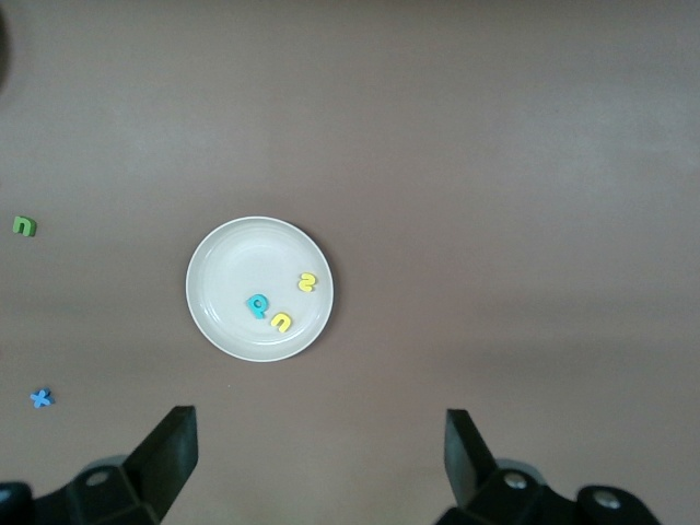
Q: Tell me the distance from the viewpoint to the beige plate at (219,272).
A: 0.579 metres
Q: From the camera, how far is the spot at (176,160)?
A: 0.566 metres
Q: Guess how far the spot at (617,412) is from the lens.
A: 0.602 metres
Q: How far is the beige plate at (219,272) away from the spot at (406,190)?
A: 0.277 metres
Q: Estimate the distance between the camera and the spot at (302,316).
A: 0.586 metres
